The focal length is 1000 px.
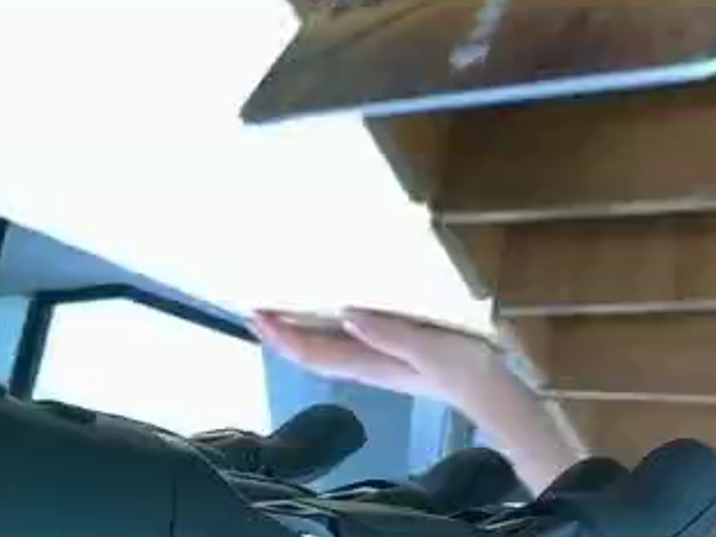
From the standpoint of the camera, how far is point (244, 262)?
0.591 metres

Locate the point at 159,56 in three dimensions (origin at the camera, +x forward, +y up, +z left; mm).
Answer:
(351, 74, 67)

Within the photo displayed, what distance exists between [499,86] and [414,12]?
22 mm

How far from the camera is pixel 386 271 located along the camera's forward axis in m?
0.574

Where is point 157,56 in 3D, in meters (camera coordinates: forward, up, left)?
(0.351, 0.074, 0.068)

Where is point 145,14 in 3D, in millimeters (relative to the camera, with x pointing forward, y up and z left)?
(324, 81, 66)

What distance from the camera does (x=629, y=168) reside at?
144 mm

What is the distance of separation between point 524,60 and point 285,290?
1.830 feet

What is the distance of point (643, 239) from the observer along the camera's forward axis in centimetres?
16.3

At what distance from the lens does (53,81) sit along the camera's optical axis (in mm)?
383

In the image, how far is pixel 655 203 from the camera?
139 mm

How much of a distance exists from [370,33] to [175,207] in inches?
16.36

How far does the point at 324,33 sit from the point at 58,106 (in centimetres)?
31.9

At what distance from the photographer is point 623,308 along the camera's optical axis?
0.163 metres

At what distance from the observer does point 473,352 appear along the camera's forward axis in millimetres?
642

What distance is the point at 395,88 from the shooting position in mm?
96
